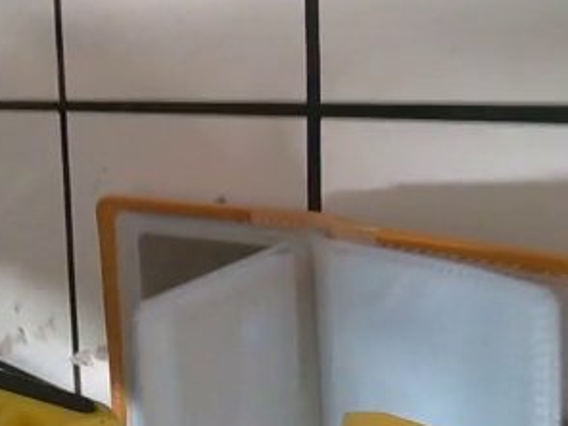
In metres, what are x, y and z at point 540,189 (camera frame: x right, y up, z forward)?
(0.048, 0.005, 0.147)

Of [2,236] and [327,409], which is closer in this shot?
[327,409]

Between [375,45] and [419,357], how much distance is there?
6.6 centimetres

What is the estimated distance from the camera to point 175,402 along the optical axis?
0.131 m

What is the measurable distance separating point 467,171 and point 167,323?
6.8 centimetres

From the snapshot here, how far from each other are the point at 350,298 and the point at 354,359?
1.3cm

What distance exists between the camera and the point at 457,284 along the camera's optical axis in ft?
0.484

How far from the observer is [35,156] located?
252 mm

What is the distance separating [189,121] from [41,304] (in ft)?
0.335

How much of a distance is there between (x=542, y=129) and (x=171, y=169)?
0.103 meters

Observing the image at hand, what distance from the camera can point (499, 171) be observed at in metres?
0.151

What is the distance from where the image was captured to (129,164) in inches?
8.72

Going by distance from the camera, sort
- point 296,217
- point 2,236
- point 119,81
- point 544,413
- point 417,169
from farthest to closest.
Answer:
point 2,236, point 119,81, point 296,217, point 417,169, point 544,413

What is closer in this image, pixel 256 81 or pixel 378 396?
pixel 378 396

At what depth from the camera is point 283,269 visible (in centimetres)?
15.3

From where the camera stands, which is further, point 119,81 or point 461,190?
point 119,81

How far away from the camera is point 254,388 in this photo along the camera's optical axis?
14.8 cm

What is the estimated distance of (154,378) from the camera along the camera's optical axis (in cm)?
13.1

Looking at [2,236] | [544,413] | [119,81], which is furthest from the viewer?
[2,236]

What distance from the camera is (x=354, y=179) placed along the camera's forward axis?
172 millimetres

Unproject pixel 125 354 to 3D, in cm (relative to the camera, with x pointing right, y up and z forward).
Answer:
(-4.9, -4.3, 23.3)

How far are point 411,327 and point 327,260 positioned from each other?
23 millimetres

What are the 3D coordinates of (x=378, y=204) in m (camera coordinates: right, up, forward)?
(0.021, 0.002, 0.169)
